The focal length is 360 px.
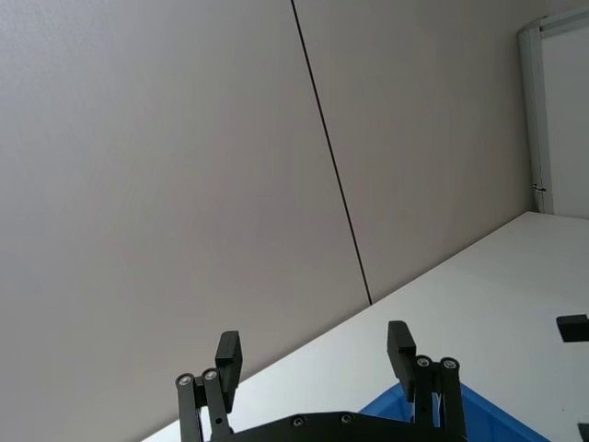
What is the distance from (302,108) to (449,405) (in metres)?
0.42

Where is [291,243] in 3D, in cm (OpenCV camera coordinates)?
(-0.7, 4.0, 51.7)

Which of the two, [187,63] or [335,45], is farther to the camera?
[335,45]

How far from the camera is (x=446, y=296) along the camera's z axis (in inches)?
22.02

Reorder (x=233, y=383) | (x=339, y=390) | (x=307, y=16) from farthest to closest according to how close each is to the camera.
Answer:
(x=307, y=16) > (x=339, y=390) > (x=233, y=383)

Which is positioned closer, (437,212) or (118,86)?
(118,86)

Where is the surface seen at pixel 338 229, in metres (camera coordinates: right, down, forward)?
(0.064, 0.022, 0.549)

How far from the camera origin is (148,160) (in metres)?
0.42

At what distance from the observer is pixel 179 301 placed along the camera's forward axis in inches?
17.95

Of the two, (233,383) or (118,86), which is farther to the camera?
(118,86)

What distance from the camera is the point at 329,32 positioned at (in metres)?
0.49

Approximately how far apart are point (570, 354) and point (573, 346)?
1.5 cm

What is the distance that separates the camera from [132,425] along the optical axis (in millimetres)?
448

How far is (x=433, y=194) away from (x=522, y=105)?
26.3cm

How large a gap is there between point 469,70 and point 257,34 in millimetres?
379

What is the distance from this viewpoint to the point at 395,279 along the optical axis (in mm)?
616

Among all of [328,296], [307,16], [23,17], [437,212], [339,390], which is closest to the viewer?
[23,17]

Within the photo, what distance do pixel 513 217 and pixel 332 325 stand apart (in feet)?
1.46

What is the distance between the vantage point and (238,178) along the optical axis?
0.47 meters

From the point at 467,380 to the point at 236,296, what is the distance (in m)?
0.30

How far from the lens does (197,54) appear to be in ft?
1.40

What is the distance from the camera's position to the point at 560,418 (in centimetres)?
33.8

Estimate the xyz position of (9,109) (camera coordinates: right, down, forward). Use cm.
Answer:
(-28.2, -10.5, 35.4)
